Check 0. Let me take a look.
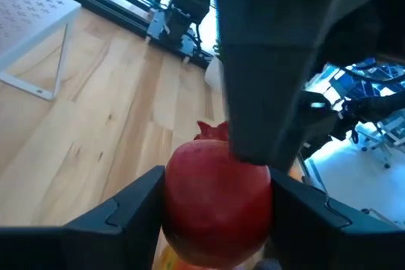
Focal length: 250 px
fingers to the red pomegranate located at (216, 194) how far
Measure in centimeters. 2.8 cm.
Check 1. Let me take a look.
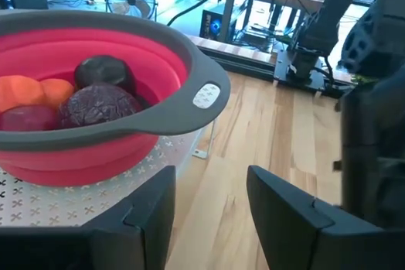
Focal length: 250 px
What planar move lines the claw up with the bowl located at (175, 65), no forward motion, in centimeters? 2.6 cm left, then 3.6 cm up.
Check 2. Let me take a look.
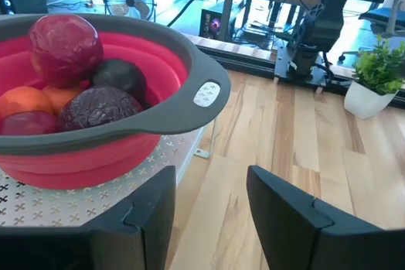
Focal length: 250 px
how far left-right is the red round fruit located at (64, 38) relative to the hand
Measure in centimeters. 11.2 cm left.
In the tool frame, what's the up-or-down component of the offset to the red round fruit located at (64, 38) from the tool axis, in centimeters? 5.8 cm up.
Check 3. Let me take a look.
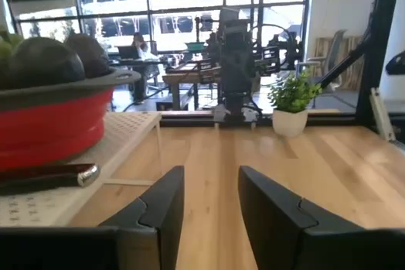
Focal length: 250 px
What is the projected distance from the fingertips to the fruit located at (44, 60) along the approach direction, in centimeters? 11.0 cm.
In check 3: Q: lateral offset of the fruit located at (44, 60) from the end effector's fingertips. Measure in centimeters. 12.9 cm left.
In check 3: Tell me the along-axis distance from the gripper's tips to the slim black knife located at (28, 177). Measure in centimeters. 8.3 cm.
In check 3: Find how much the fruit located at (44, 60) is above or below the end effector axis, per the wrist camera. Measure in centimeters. 4.2 cm up.
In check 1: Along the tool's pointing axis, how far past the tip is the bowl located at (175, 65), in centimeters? 13.4 cm.
